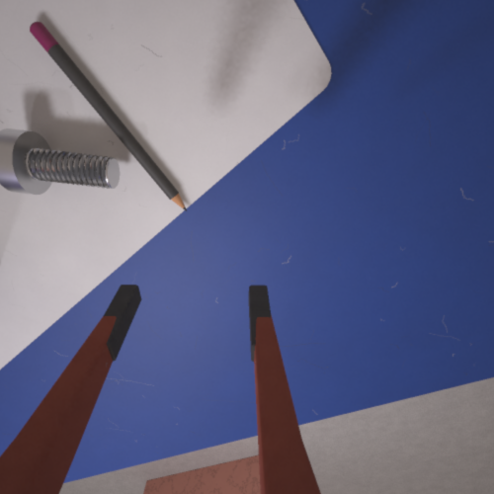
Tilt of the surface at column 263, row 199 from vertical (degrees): 90
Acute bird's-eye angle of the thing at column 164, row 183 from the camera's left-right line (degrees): 56
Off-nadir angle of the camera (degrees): 27
